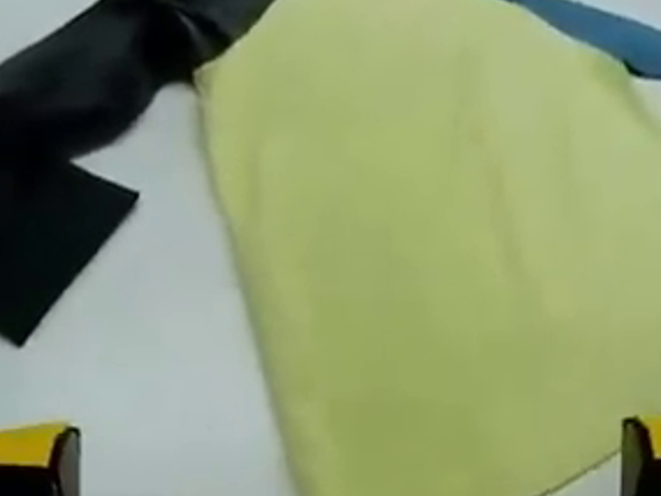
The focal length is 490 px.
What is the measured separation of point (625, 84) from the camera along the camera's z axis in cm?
35.4

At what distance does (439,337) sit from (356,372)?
39mm

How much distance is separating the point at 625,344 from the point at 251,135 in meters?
0.218

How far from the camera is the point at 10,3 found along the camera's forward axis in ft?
1.001

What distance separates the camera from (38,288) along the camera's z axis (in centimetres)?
18.3

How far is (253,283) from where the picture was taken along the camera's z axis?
203 millimetres

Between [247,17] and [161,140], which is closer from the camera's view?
[161,140]

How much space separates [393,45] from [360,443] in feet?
0.845

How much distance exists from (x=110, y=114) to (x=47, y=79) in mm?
47

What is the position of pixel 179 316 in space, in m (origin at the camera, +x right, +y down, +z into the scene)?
(-0.060, 0.028, 0.191)

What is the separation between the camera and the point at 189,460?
0.160 metres

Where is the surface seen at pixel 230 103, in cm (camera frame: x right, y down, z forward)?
(-5.5, -7.9, 25.9)

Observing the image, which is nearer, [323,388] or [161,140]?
[323,388]

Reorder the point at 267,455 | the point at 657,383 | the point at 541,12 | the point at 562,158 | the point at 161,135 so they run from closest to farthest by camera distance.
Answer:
the point at 267,455 → the point at 657,383 → the point at 161,135 → the point at 562,158 → the point at 541,12

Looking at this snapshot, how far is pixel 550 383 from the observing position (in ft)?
0.636

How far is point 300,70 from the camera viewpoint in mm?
285

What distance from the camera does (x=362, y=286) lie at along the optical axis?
20.9cm

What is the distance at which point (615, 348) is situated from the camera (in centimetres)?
20.7

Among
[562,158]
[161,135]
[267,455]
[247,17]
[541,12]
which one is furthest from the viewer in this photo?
[541,12]

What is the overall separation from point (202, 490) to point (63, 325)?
0.086 metres

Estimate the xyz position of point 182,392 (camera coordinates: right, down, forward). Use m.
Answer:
(-0.055, 0.055, 0.174)

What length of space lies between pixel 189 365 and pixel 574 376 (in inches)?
6.43

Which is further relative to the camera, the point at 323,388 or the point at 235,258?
the point at 235,258
